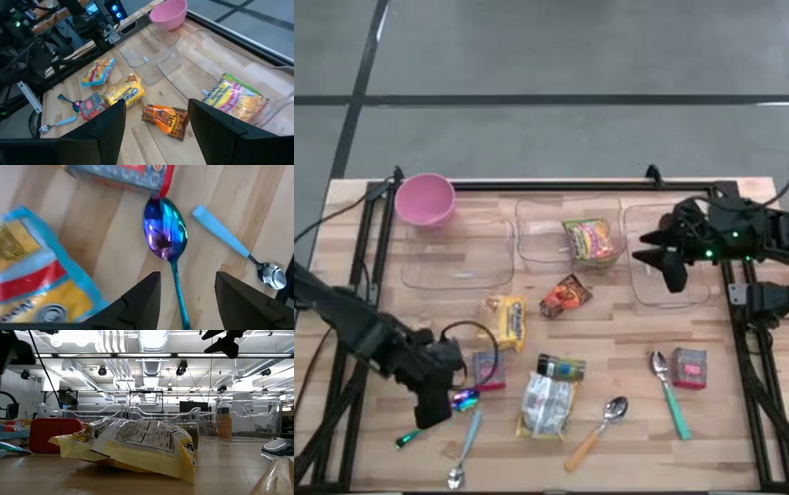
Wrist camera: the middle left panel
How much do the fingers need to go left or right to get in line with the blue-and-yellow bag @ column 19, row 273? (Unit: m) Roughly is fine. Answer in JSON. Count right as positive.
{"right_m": -0.12}

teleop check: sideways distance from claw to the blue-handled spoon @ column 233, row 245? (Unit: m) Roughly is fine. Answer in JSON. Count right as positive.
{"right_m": 0.06}

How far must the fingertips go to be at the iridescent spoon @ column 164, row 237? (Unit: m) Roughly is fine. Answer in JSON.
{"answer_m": 0.09}

